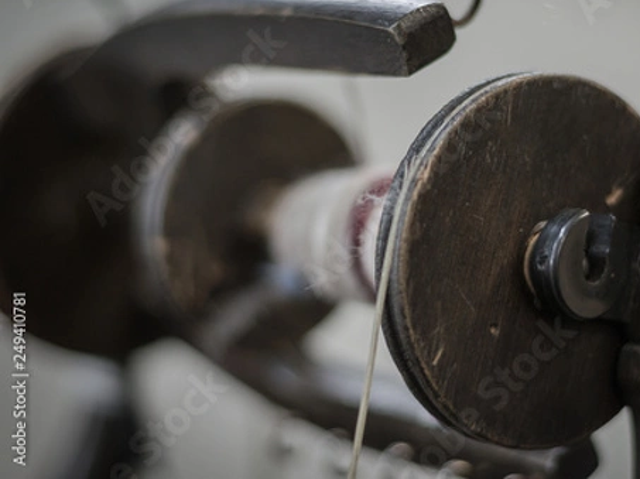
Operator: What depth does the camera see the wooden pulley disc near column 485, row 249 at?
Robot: Around 38.1 centimeters.
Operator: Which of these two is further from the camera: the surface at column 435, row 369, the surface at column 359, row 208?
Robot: The surface at column 359, row 208.
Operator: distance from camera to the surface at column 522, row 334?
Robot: Around 38.7 centimeters.
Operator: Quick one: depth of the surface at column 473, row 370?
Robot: Around 38.0 centimeters.
